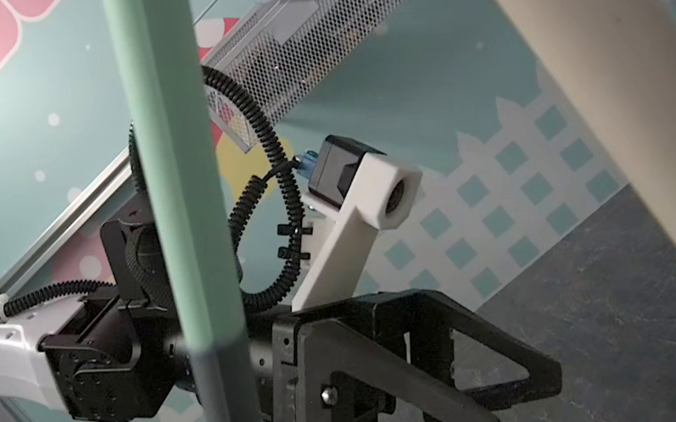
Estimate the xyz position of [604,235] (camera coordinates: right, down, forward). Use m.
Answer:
(0.274, 0.022, 0.658)

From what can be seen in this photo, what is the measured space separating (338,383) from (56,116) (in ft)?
2.090

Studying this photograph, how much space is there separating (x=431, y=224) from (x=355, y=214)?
0.496 metres

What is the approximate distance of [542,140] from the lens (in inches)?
29.94

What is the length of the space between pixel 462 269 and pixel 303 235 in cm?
50.9

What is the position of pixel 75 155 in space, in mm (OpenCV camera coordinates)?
(-362, -72, 732)

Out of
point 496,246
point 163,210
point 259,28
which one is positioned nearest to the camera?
point 163,210

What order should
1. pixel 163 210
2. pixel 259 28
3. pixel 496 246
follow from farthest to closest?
pixel 496 246 > pixel 259 28 > pixel 163 210

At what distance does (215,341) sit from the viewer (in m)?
0.072

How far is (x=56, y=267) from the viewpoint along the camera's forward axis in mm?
759

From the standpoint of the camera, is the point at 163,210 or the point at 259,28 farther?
the point at 259,28

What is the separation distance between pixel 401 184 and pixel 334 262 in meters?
0.050

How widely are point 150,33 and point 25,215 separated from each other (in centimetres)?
80.8

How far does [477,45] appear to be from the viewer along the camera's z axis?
2.397ft

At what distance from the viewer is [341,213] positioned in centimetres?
29.1

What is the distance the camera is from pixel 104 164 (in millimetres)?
737

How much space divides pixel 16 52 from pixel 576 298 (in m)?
0.722

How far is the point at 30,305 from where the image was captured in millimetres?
397

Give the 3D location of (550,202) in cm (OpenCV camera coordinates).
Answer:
(26.1, -1.4, 77.8)

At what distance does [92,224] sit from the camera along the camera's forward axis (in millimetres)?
748

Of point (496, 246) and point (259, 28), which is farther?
point (496, 246)

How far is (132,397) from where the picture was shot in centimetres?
34.3
